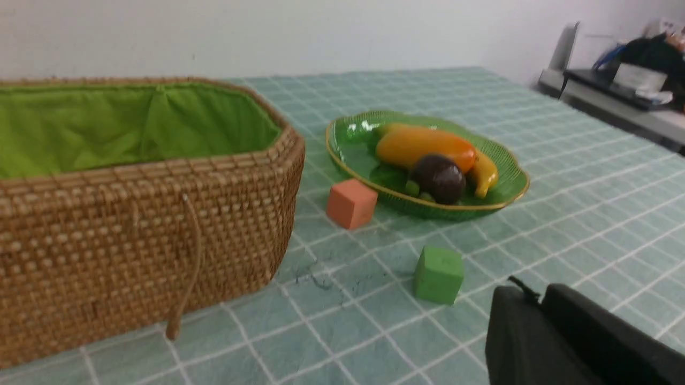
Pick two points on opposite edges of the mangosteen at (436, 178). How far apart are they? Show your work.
Real size ≈ 6.0 cm
Edges: (410, 171), (464, 186)
Apparent size = sqrt((464 - 410)^2 + (186 - 171)^2) = 56 px
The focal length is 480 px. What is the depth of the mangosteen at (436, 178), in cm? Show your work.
Distance from the camera = focal length * real size / apparent size = 480 * 6.0 / 56 = 51.4 cm
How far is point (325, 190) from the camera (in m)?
0.519
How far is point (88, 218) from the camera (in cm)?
27.1
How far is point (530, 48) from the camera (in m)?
1.290
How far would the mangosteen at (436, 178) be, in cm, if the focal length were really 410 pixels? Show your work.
Distance from the camera = focal length * real size / apparent size = 410 * 6.0 / 56 = 43.9 cm
